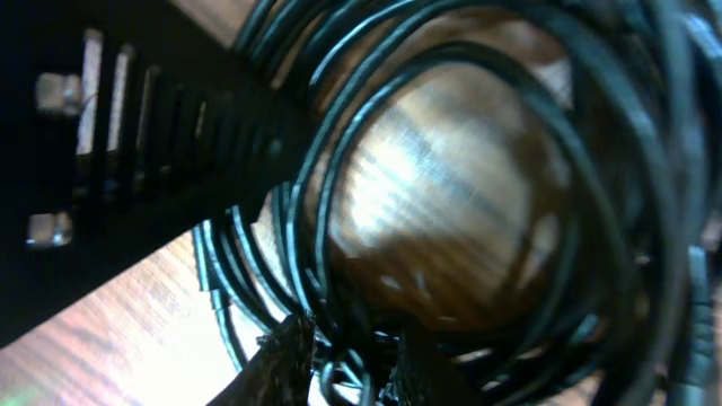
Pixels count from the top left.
Point <267, 150> and point <355, 214>: which of them is farther from the lens?
=> Point <355, 214>, by depth.
Is point <98, 262> further away from the camera than point <281, 74>?
=> no
how far away is point <361, 376> from the camera in this shot
Measure in mm.
=> Looks like 109 mm.
Estimate how far from the lens point <436, 117> is. Measure in mm.
=> Around 98 mm.
Find the depth of point <266, 47>. Measure in mm.
=> That's 102 mm.
Find the distance between point <281, 74> and point <266, 47>. Measure in mm.
=> Approximately 8 mm.
how far between point <355, 214> and point <267, 150>
Measure in mm.
=> About 35 mm.
